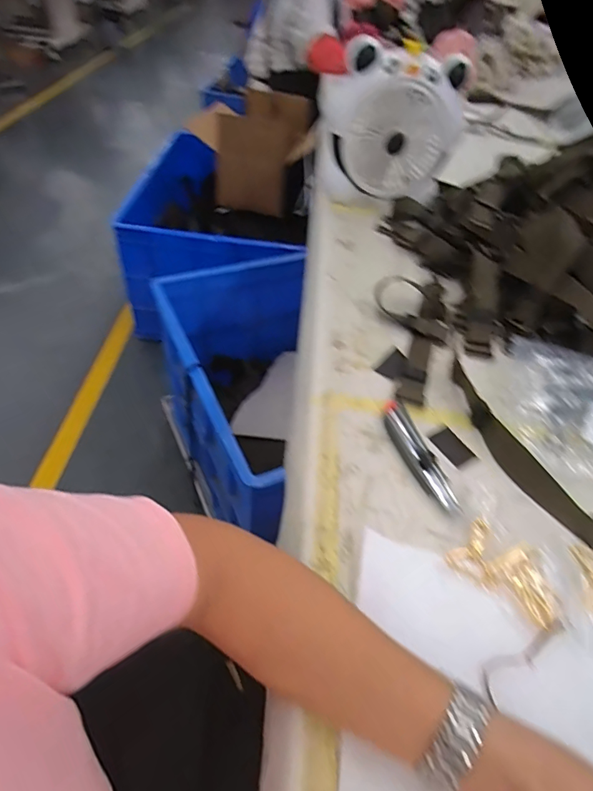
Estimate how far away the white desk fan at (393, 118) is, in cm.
88.3
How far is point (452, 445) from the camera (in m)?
0.542
